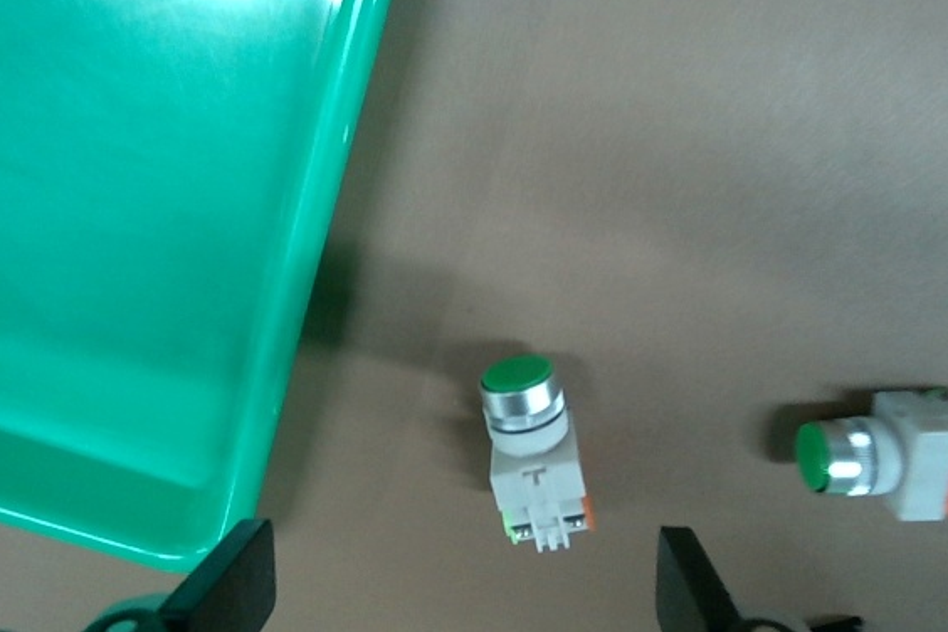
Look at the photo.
**Question:** Which word, right or left, makes 'the green cap near <811, 446> is not to the ___ of the gripper' false from the camera's view?
**Answer:** right

**Question:** Suppose the green cap near <811, 446> was the goal and the gripper had been traveling to the left as the camera sees it. Has it stopped short or overshot?
**Answer:** overshot

**Question:** In a right-to-left scan of the image, is the green tray near <168, 59> met before or after the midpoint?
**Answer:** after

